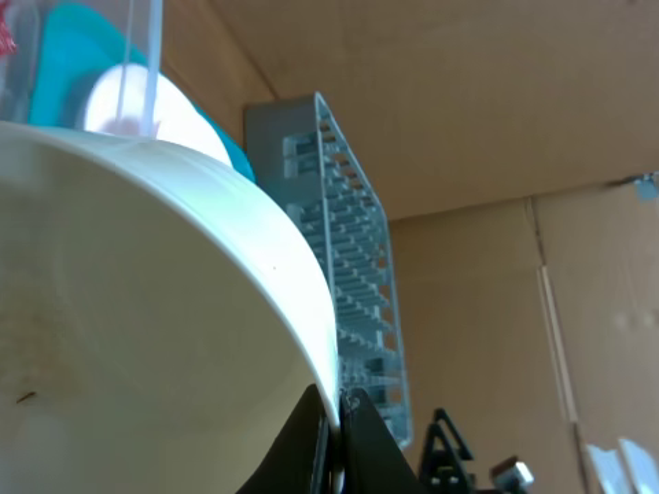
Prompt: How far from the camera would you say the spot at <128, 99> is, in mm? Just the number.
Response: 231

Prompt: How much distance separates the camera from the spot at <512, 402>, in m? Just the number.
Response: 1.049

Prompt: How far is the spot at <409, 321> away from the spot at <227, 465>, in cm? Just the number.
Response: 108.7

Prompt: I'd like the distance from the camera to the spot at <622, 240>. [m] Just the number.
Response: 1.071

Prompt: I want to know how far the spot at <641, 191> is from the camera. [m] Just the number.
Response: 1.091

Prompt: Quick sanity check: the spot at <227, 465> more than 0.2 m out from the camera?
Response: Nope.

